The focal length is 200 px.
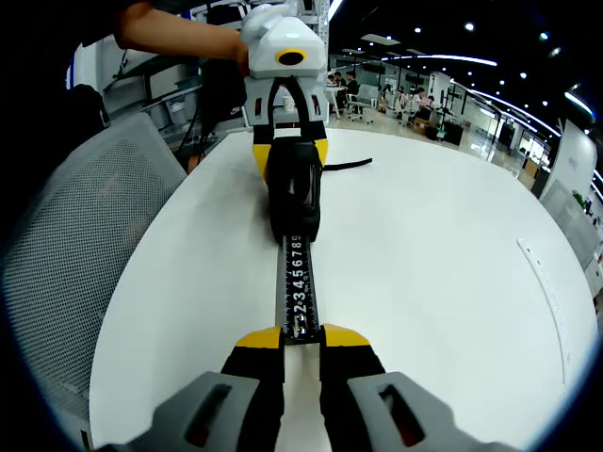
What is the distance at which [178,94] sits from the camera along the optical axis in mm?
857

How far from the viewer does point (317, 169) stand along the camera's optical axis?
6.43 inches

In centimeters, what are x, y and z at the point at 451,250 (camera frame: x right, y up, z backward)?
(17.1, -2.0, -18.6)

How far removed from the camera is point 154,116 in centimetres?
94.3

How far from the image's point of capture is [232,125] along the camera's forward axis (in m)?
0.90

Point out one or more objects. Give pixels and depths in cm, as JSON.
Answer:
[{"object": "blade", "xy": [297, 282], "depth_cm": 14.2}, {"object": "case", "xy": [293, 188], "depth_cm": 16.3}]

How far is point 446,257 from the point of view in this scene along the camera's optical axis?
178 millimetres

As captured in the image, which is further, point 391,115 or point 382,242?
point 391,115

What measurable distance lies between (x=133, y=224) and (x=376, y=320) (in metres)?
0.32

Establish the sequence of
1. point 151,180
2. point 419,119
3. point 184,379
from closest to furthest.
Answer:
point 184,379 < point 151,180 < point 419,119

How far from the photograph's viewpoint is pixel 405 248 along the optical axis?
0.620 ft

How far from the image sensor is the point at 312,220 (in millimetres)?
174

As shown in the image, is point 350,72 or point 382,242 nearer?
point 382,242

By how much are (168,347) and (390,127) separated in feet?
14.88

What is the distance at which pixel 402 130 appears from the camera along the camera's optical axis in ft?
11.40

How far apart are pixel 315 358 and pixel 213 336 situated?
0.249 ft

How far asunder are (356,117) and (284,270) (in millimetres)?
4599

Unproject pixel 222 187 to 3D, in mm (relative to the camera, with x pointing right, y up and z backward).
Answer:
(-120, 67, -270)
